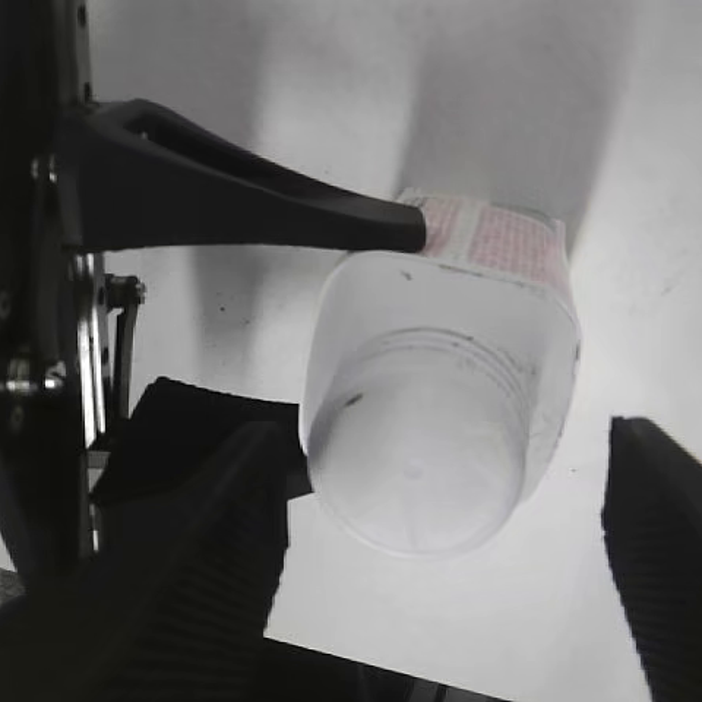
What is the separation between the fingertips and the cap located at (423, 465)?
0.7 cm
